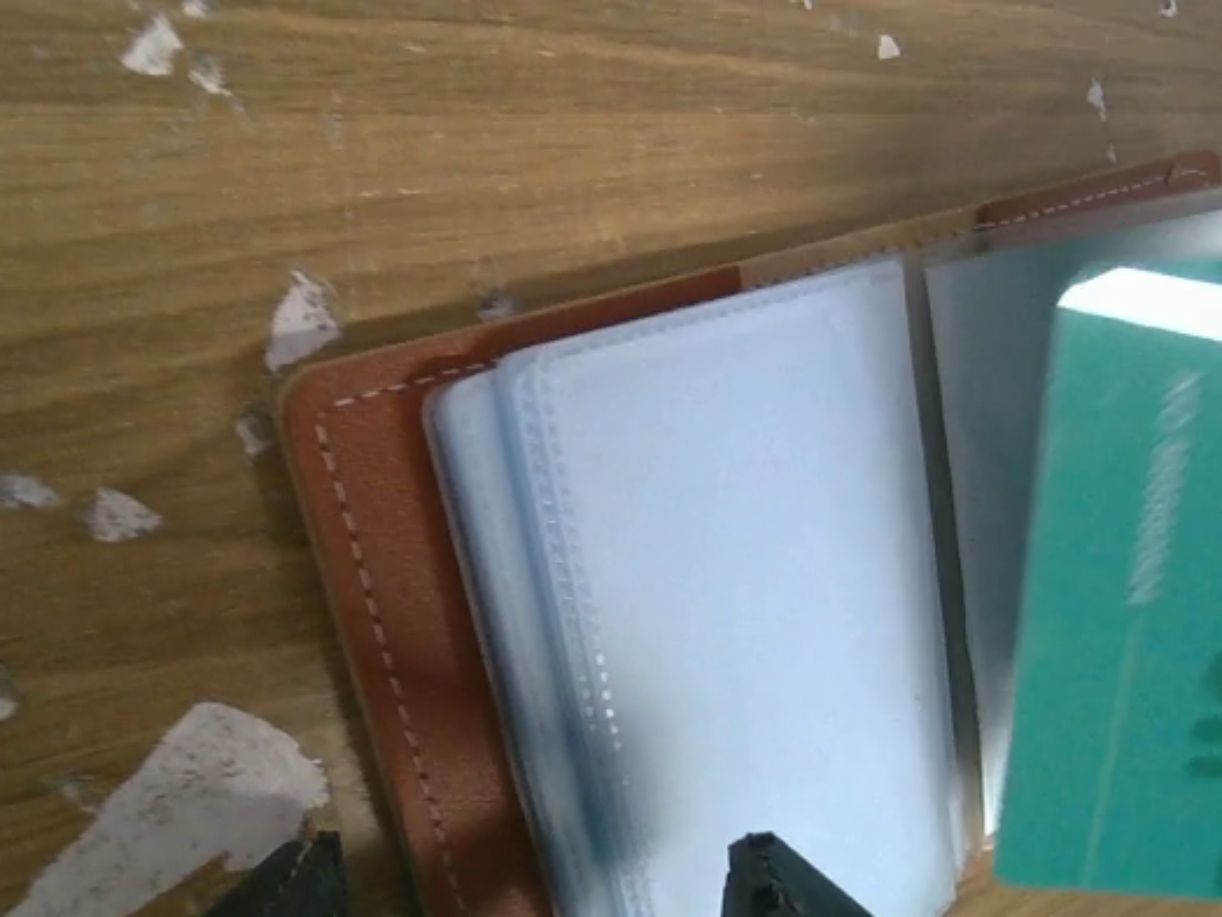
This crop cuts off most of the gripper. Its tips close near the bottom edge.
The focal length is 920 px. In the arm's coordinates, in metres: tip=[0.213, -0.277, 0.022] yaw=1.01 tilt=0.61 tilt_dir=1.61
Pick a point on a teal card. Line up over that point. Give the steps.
Teal card: at (1141, 752)
Where the gripper would land: (489, 865)
Offset right in the picture ≈ 0.078 m
Offset up in the picture ≈ 0.008 m
Picture right, in the arm's axes = (cos(yaw), sin(yaw)) = (cos(1.01), sin(1.01)) = (0.532, 0.847)
Picture up, in the arm's axes = (-sin(yaw), cos(yaw)) = (-0.847, 0.532)
Move = offset right * picture right + offset up * picture up = 0.078 * (0.532, 0.847) + 0.008 * (-0.847, 0.532) = (0.035, 0.070) m
Target = tip + move = (0.213, -0.277) + (0.035, 0.070) = (0.248, -0.207) m
Length of the move = sqrt(0.035^2 + 0.070^2) = 0.078 m
Lined up before the move (within 0.02 m)? 0.078 >= 0.02, so no
